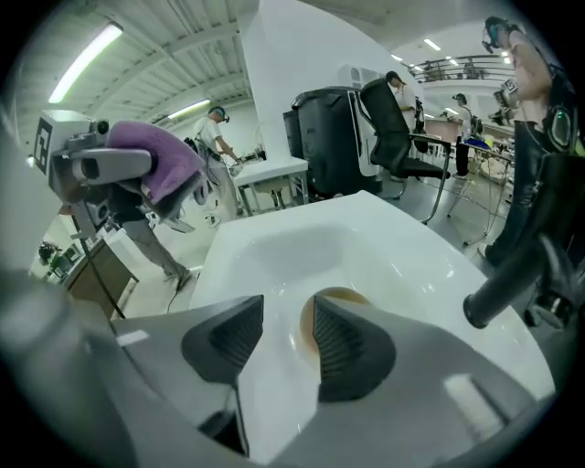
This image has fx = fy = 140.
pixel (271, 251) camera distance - 0.273 m
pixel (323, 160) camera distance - 1.094 m
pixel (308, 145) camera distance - 1.159 m
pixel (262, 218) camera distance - 0.341 m
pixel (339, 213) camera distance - 0.300 m
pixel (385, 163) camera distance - 0.792 m
